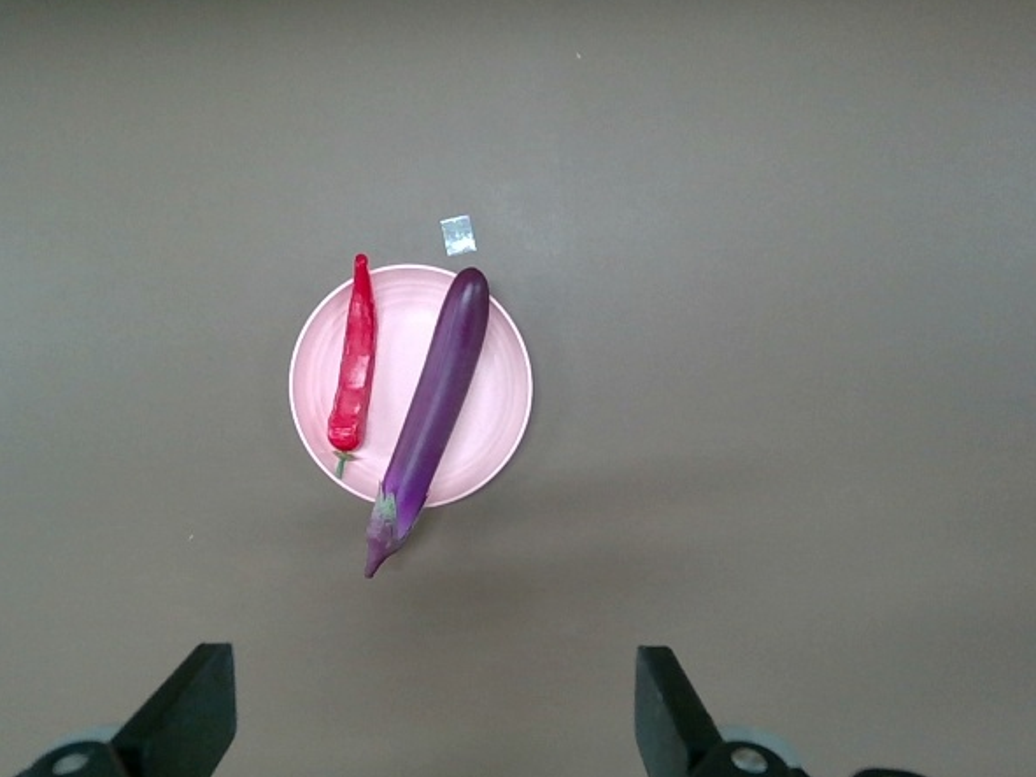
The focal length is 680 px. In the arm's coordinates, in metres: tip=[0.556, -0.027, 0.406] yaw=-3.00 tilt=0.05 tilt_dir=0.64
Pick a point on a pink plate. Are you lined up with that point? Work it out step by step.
Pink plate: pixel (502, 388)
Spot straight below the gripper: (491, 424)
Error right in the picture: about 0.009 m
Error up in the picture: about 0.029 m
Picture right, in the arm's axes = (cos(yaw), sin(yaw)) = (cos(-3.00), sin(-3.00)) = (-0.990, -0.141)
Picture up, in the arm's axes = (-sin(yaw), cos(yaw)) = (0.141, -0.990)
Move = error right * picture right + error up * picture up = 0.009 * (-0.990, -0.141) + 0.029 * (0.141, -0.990) = (-0.005, -0.030) m
Target = tip + move = (0.556, -0.027) + (-0.005, -0.030) = (0.551, -0.057) m
Distance to move = sqrt((-0.005)^2 + (-0.030)^2) = 0.030 m
Lined up (within 0.02 m)? 0.030 >= 0.02, so no
